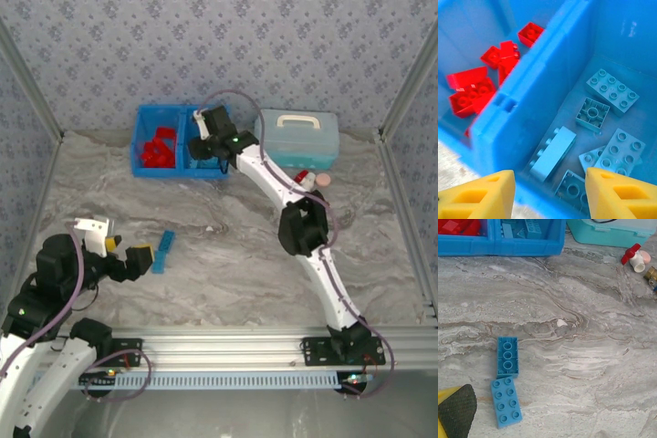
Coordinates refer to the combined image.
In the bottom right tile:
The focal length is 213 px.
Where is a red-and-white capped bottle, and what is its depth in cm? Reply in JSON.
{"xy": [636, 257], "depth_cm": 60.7}
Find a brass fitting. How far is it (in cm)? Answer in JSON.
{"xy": [656, 275], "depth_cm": 60.0}
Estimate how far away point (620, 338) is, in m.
0.459
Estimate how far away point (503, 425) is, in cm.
27.7
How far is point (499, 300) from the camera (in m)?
0.404
